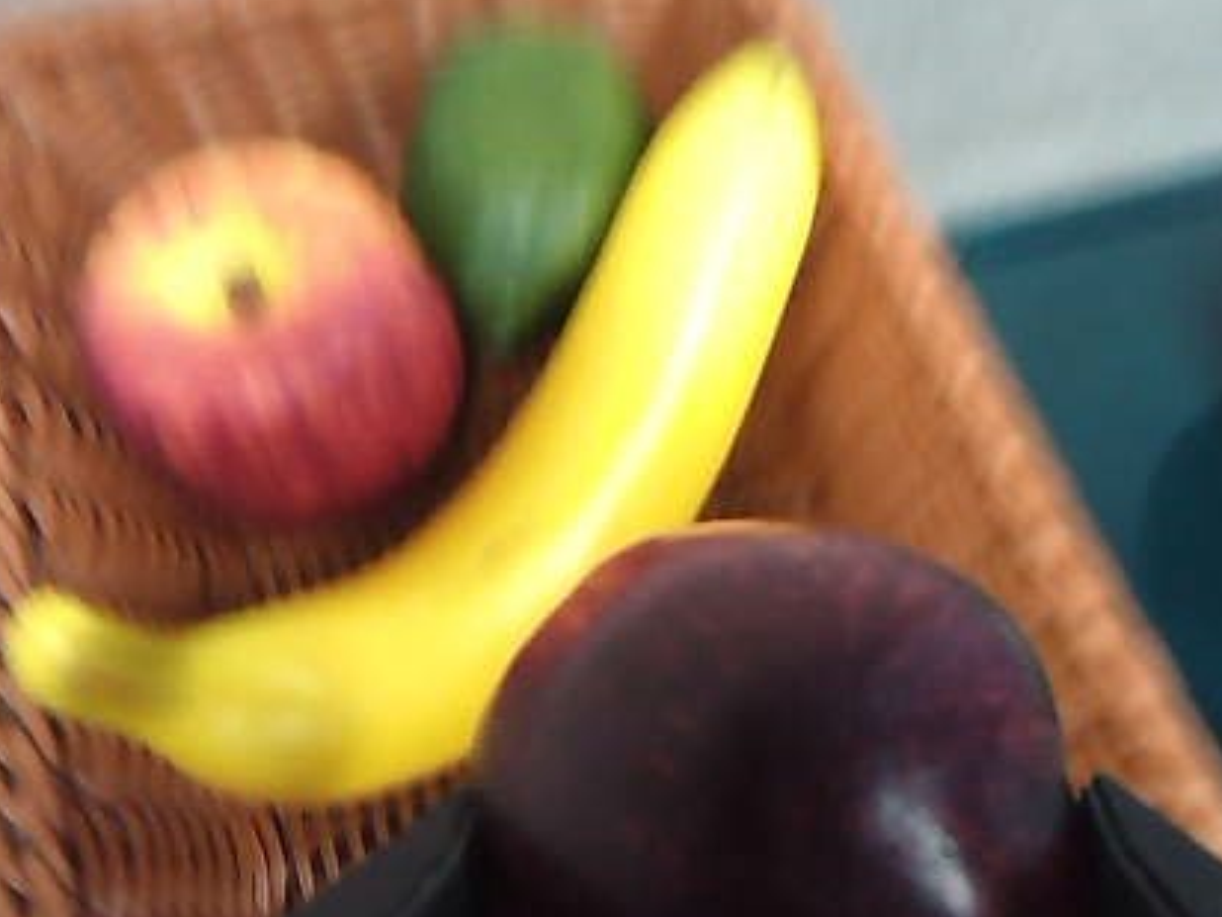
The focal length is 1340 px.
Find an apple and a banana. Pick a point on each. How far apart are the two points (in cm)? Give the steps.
Apple: at (265, 319), depth ≈ 25.3 cm
Banana: at (348, 689), depth ≈ 23.5 cm
Gap in the image plane ≈ 7.0 cm
Depth gap = 25.3 − 23.5 = 1.8 cm
Distance = √(gap in the image plane² + depth gap²) = √(7.0² + 1.8²) = 7.2 cm
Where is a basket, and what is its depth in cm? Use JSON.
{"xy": [126, 882], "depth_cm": 22.8}
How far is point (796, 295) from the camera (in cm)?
31.5
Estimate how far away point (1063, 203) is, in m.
0.37
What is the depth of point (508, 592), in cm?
25.4
